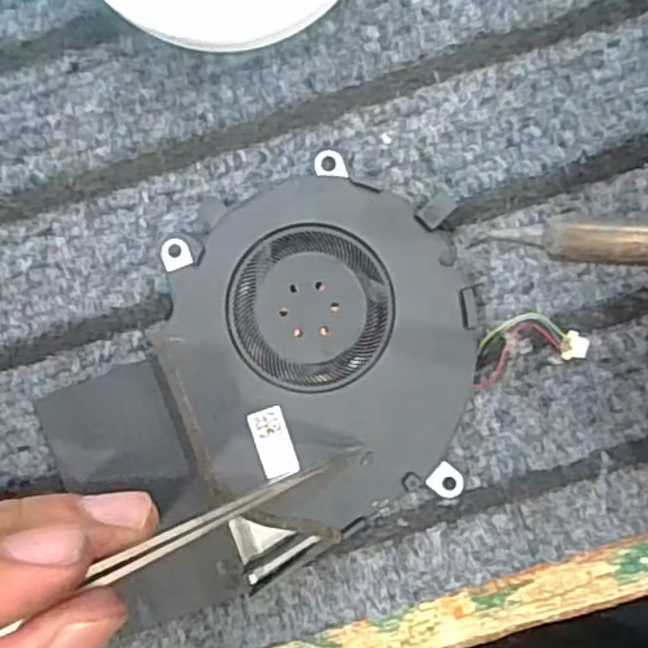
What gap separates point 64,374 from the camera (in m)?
0.197

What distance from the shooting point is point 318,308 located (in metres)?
0.186

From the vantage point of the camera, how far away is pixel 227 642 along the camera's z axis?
0.197 m

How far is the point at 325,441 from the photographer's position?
0.608 ft

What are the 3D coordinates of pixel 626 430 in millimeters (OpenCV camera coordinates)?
(75, 27, 192)

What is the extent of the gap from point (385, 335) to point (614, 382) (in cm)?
5.9

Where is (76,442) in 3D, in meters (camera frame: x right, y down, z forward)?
(-0.063, 0.030, 0.195)

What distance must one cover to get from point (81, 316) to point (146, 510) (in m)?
0.072

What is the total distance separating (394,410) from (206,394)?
0.045 m

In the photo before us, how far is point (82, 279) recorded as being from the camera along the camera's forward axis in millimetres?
195

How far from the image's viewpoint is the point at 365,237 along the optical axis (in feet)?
0.606

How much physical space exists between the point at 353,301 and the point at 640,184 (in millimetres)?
76

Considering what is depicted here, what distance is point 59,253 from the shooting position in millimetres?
196

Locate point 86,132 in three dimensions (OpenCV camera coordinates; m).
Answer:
(-0.060, -0.048, 0.195)

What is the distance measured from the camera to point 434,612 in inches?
7.84

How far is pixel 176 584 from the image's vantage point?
19.6cm

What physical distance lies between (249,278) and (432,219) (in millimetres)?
46

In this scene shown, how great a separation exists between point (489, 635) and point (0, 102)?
0.184 m
